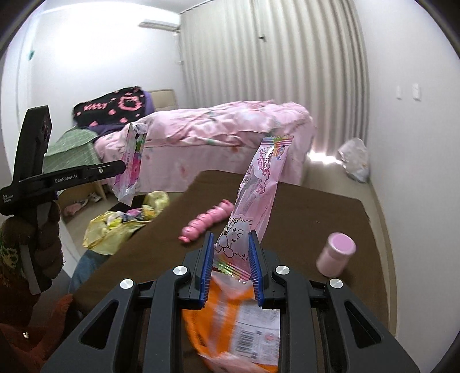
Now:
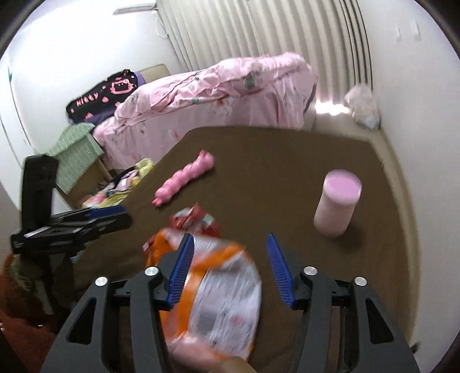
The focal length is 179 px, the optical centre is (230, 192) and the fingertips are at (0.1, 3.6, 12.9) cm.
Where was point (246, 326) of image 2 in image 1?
[274, 341]
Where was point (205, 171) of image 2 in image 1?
[227, 217]
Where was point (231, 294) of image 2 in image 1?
[261, 318]
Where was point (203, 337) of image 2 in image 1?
[244, 351]
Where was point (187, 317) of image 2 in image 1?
[229, 337]
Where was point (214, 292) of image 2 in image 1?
[250, 317]
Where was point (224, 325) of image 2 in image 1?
[260, 342]
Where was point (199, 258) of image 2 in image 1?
[237, 293]
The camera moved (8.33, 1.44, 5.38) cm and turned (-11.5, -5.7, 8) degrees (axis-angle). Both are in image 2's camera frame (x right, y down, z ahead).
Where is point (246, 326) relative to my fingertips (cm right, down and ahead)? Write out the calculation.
Same point in image 1: (274, 341)
Lens distortion: too large to triangulate
Estimated depth: about 13.5 cm
Right of the camera: about 1.5 cm
Down from the camera: about 12.9 cm
From the fingertips = (right, down, depth) - fingertips = (1.5, 12.9, 13.5) - (0.1, 3.6, 12.9) = (1.4, 9.3, 0.6) cm
Between the fingers? no
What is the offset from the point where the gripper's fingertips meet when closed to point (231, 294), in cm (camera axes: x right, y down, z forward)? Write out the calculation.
Same point in image 1: (261, 318)
Lens distortion: too large to triangulate
Estimated depth: about 15.8 cm
Right of the camera: about 0.0 cm
Down from the camera: about 10.3 cm
From the fingertips = (right, down, depth) - fingertips = (0.0, 10.3, 15.8) - (0.1, 3.6, 12.9) = (-0.1, 6.7, 2.9) cm
Between the fingers? no
